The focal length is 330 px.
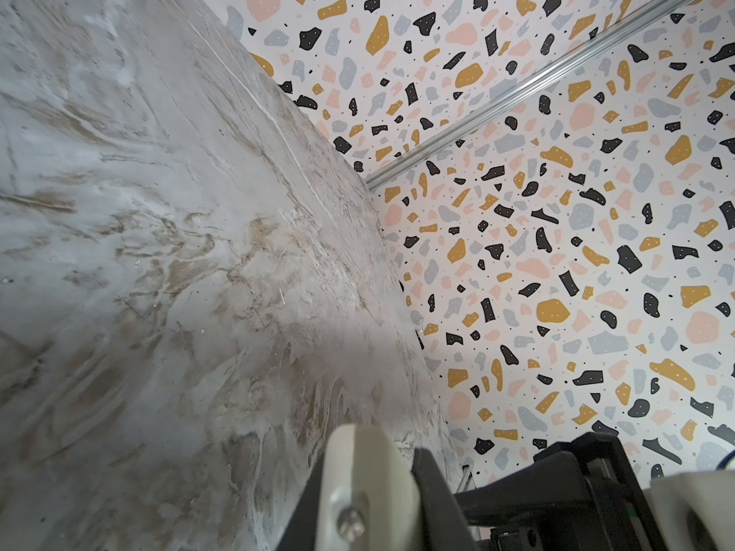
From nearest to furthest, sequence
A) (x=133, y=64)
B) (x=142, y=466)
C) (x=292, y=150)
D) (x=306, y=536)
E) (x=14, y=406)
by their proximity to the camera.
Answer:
(x=306, y=536) → (x=14, y=406) → (x=142, y=466) → (x=133, y=64) → (x=292, y=150)

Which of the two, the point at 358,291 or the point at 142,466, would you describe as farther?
the point at 358,291

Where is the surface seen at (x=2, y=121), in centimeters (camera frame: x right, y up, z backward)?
(-19.3, 7.6, -17.8)

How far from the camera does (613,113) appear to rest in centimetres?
75.0

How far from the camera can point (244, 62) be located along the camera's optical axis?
19.25 inches

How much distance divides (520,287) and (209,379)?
719 millimetres

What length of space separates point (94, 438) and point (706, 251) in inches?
38.09

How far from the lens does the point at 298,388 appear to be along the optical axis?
307 millimetres

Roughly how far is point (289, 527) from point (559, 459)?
5.48 inches

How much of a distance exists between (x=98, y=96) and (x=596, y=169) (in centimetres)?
88.6

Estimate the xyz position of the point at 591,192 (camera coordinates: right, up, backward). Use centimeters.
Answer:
(51.2, 17.6, -74.6)

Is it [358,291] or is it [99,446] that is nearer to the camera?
[99,446]

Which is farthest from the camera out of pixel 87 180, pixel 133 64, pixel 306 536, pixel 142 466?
pixel 133 64

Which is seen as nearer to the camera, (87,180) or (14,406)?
(14,406)

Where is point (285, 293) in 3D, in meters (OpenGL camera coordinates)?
(-0.087, -0.019, -0.348)

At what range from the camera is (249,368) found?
0.858 ft

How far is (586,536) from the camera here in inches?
5.48

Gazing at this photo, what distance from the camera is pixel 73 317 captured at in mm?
170

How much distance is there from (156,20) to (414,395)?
588 millimetres

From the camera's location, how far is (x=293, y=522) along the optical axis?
0.214 feet

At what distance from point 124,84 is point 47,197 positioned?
0.131 meters

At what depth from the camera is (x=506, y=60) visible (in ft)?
2.445

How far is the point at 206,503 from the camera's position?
0.629ft
